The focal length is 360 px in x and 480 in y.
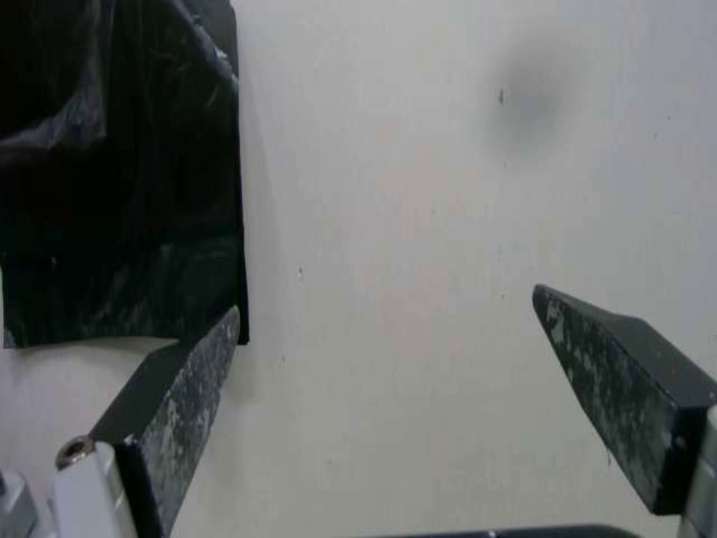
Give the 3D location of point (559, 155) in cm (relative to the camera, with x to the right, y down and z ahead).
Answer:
(21.3, -9.3, 38.4)

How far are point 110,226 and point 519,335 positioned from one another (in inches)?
17.70

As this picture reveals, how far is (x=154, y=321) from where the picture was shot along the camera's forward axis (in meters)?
0.38

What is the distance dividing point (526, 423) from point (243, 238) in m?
0.35

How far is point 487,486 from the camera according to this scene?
42.8 centimetres

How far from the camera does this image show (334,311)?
16.00 inches

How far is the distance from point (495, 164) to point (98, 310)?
0.45m

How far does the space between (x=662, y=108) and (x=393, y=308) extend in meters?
0.32

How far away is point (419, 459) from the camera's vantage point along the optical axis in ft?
1.40

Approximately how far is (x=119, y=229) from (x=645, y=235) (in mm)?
562

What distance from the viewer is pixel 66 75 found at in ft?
1.15

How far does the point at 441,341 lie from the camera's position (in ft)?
1.34

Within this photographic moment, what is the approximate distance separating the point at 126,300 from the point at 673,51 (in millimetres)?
605

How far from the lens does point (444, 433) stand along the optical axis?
0.42 metres

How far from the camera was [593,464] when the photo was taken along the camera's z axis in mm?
423

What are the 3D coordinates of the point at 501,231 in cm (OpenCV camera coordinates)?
(15.4, -3.3, 39.4)

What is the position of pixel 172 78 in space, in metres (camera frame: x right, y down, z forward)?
(-0.173, -0.134, 0.333)

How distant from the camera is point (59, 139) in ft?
1.19
